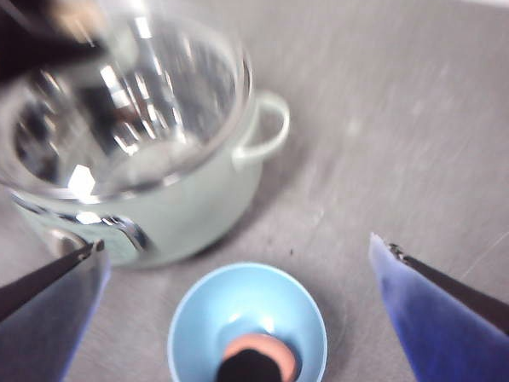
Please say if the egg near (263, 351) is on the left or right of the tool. Looks like right.
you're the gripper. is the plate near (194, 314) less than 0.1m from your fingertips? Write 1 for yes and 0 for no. 0
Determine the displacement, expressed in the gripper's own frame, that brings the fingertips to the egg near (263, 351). In the tool frame, the offset from the fingertips to the egg near (263, 351) is 0.016m right, 0.167m down and 0.118m forward.
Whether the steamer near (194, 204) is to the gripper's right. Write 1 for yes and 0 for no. 0
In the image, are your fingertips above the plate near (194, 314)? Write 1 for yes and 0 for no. 1.
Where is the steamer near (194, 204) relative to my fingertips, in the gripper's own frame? The gripper should go 0.039m left, 0.063m down and 0.171m forward.
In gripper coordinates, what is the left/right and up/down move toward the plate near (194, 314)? In the gripper's own frame, pointing the fingers straight at the plate near (194, 314) calls for a shift of 0.040m left and 0.151m down.
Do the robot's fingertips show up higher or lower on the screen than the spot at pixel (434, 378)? The robot's fingertips are higher in the image.
